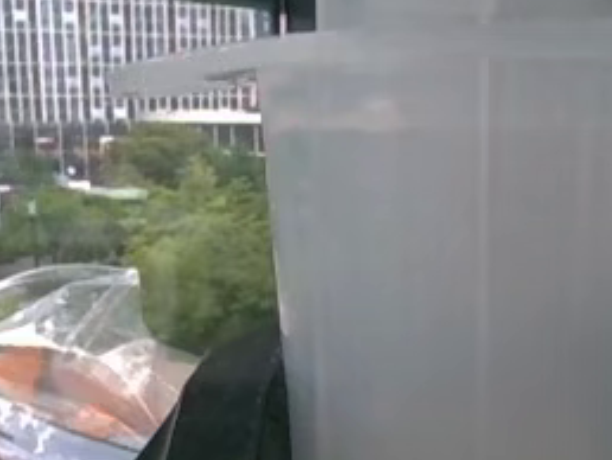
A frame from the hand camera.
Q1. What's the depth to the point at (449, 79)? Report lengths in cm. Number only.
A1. 6.7

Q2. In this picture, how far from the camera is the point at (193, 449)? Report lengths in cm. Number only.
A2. 7.3

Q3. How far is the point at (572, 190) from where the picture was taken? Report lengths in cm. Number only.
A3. 6.8

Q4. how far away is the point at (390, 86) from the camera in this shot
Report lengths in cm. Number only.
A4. 6.8

